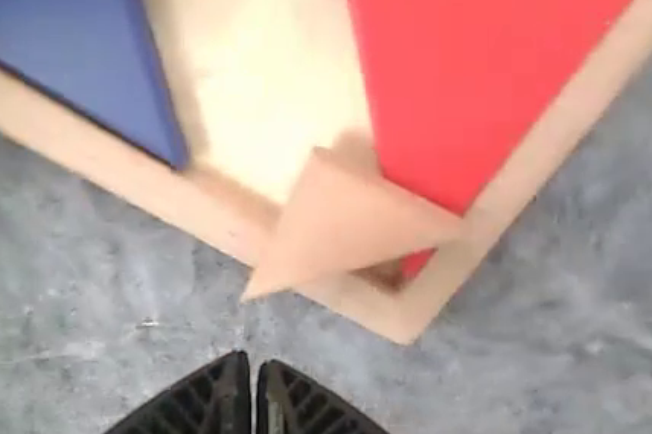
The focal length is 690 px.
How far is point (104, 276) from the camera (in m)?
0.161
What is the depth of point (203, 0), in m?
0.132
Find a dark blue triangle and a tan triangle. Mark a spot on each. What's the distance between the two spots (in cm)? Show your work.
Dark blue triangle: pixel (54, 9), depth ≈ 12.6 cm
Tan triangle: pixel (348, 221), depth ≈ 13.8 cm
Offset across the image ≈ 6.6 cm
Depth offset = 13.8 - 12.6 = 1.2 cm
Distance = √(offset across the image² + depth offset²) = √(6.6² + 1.2²) = 6.7 cm
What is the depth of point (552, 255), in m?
0.156
